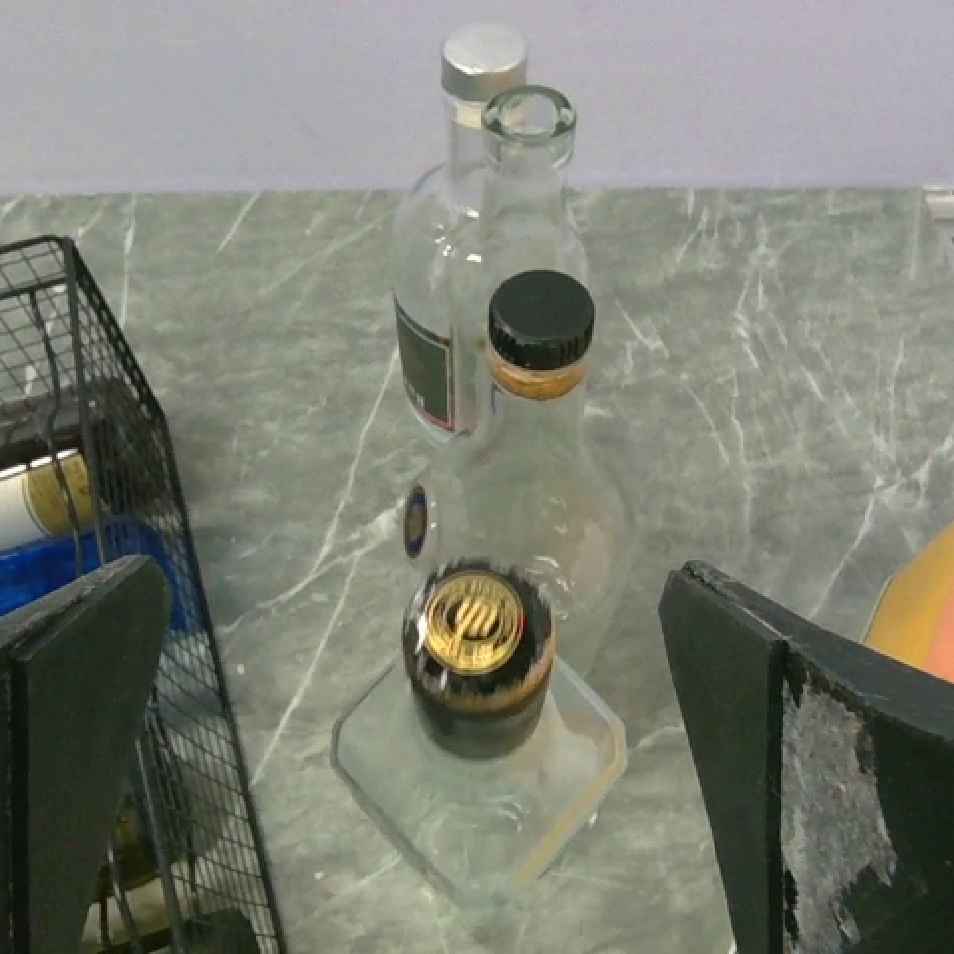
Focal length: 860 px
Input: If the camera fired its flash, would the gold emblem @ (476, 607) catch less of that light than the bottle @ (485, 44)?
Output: no
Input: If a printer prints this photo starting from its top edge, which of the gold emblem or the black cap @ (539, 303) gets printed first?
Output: the black cap
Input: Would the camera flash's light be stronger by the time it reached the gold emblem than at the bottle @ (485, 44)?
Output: yes
